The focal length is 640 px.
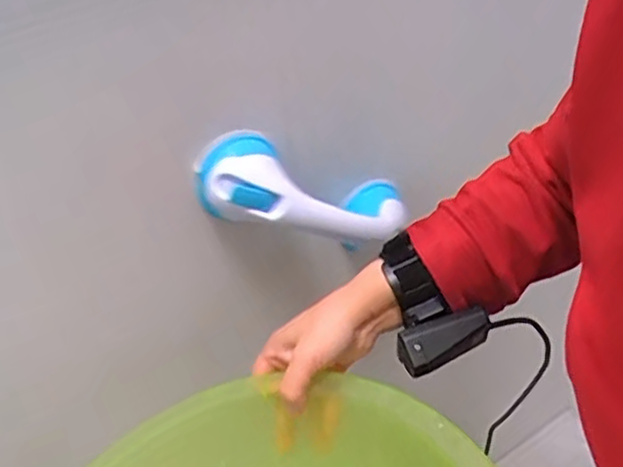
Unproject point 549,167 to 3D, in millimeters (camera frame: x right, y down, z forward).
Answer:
(170, -47, 458)

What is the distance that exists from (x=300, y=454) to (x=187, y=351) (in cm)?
39.8

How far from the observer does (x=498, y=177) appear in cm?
48.7

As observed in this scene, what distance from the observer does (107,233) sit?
635 mm

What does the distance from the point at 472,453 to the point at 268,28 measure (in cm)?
41.4

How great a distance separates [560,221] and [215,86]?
1.022 feet

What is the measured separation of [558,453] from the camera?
2.188 feet

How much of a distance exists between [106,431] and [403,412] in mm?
568

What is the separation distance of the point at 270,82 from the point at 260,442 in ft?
1.158

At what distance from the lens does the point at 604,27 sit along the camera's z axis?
0.317 meters

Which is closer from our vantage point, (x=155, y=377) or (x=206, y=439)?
(x=206, y=439)

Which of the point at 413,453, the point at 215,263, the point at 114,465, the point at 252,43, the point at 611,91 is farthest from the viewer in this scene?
the point at 215,263

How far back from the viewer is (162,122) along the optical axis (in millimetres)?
528

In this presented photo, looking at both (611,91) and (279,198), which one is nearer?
(611,91)

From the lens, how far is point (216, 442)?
52.5 cm

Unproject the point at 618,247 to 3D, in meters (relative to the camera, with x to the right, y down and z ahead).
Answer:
(0.155, 0.007, 0.325)

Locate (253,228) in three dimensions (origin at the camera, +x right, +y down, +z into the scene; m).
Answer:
(-0.072, -0.006, 0.798)

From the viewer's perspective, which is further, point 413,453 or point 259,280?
point 259,280

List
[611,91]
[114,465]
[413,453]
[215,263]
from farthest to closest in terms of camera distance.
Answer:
[215,263]
[114,465]
[413,453]
[611,91]

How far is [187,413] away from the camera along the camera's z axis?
513mm

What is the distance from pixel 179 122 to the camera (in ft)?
1.806

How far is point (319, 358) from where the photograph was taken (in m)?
0.472

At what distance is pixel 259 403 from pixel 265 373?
0.024 metres
